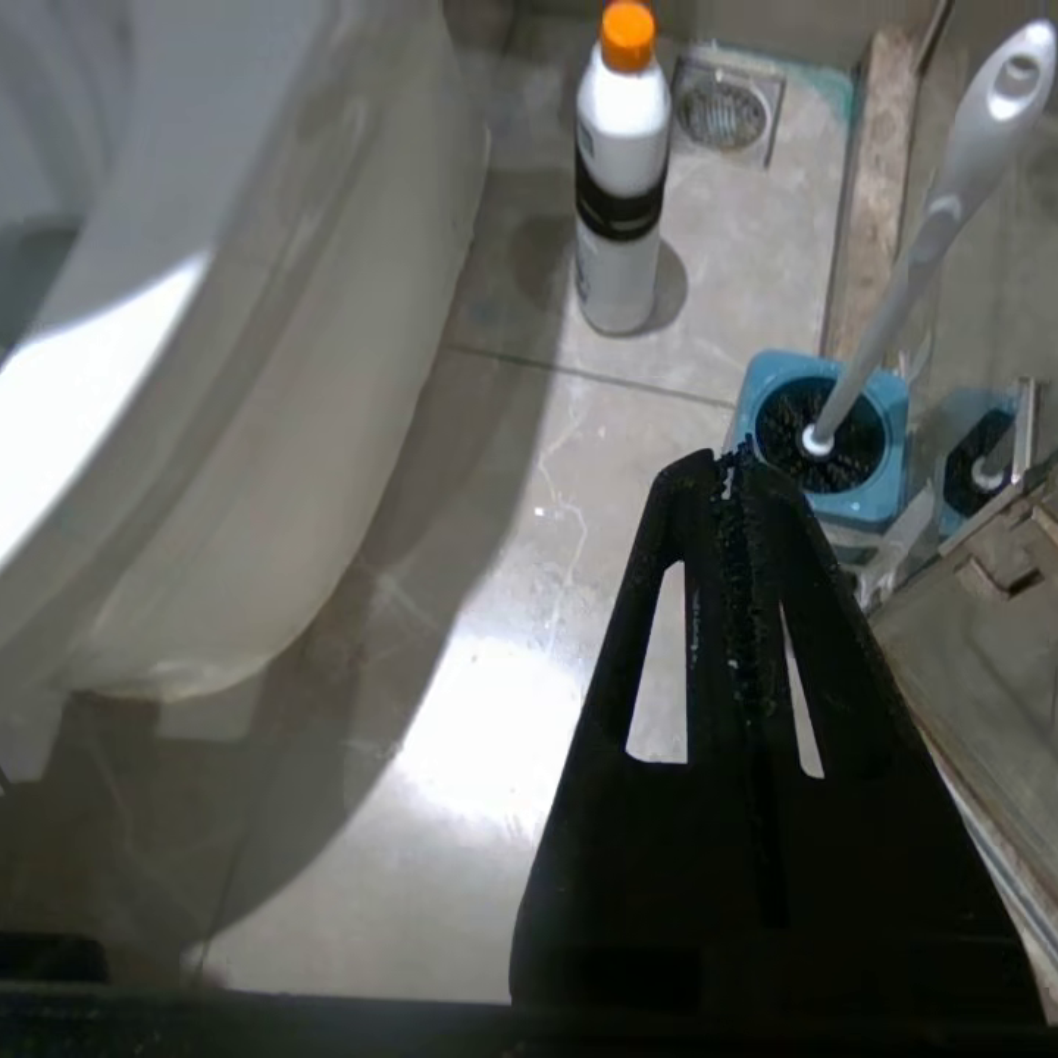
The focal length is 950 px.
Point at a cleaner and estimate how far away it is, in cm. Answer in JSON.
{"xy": [619, 177], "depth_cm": 58.0}
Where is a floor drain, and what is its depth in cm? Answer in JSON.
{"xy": [723, 106], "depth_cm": 81.5}
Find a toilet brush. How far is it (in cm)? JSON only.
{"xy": [949, 191], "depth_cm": 36.1}
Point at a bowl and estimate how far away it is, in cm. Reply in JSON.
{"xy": [53, 412], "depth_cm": 29.5}
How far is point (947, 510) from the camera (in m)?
0.458
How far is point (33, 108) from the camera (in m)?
0.478
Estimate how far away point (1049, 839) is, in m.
0.557
